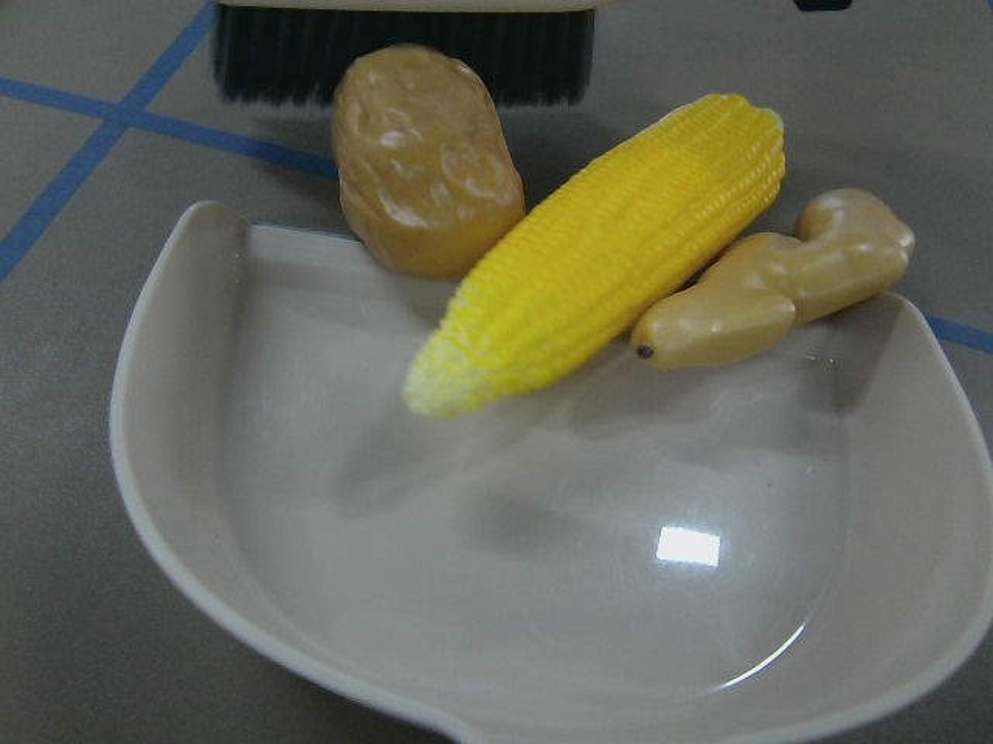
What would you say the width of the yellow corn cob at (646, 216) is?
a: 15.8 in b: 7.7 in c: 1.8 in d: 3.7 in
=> c
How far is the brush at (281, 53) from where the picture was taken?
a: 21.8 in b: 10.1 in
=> b
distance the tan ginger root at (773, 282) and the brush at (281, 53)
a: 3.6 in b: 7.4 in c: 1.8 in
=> b
